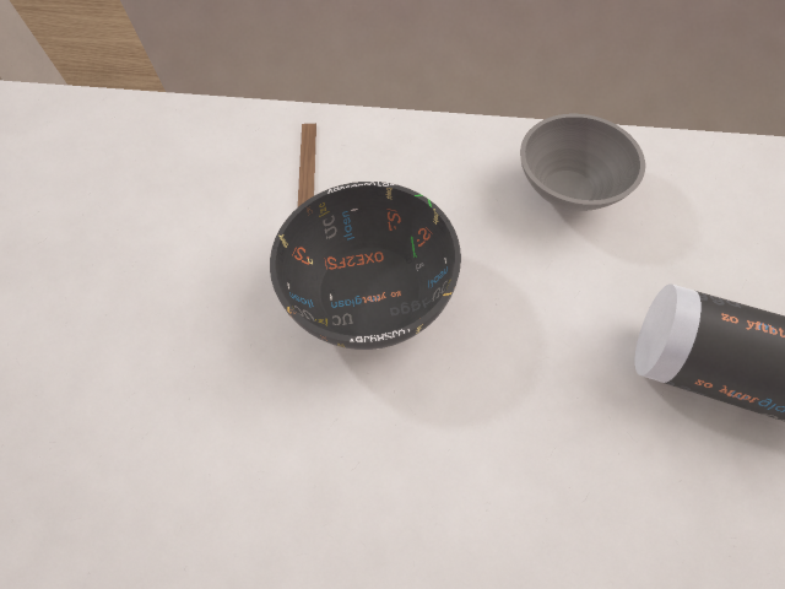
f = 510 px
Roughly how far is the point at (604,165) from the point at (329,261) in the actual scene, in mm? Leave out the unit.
262

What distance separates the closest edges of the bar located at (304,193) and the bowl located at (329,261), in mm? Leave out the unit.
40

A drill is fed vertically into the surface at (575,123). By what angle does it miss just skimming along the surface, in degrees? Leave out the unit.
22

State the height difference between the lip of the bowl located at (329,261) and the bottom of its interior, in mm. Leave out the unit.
51

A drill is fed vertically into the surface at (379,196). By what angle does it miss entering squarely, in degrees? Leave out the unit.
80

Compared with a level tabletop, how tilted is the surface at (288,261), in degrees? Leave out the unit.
70

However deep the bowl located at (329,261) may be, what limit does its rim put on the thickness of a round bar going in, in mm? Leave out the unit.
132

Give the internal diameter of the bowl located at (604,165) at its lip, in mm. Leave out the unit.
95

